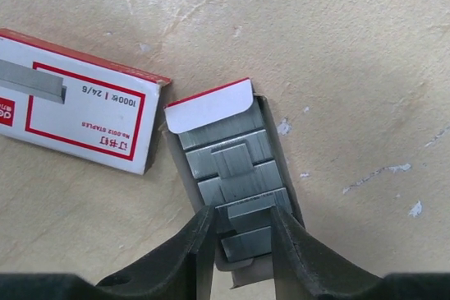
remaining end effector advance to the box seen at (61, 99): 0.024 m
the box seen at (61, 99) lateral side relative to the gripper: left
